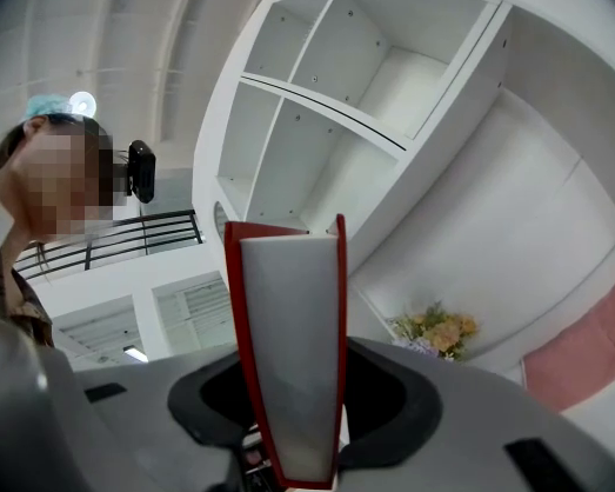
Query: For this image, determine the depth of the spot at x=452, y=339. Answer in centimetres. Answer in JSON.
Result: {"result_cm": 31.4}
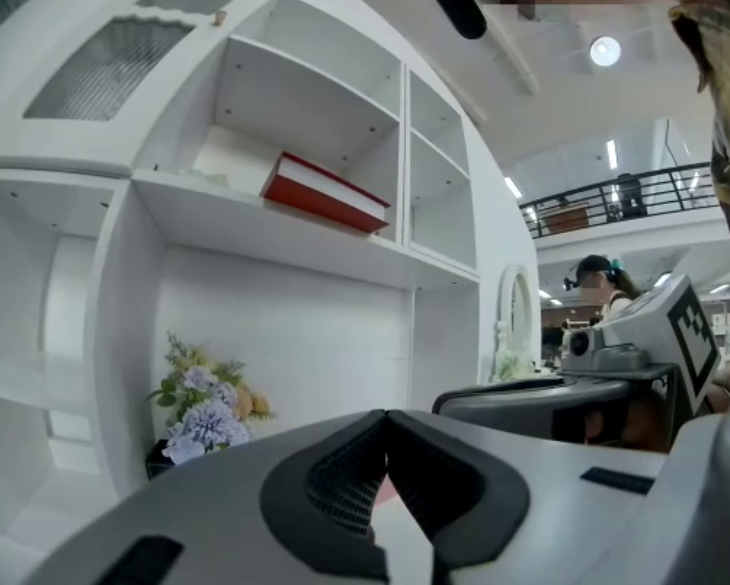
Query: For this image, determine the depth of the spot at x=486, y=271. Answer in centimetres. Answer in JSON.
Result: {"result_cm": 100.8}
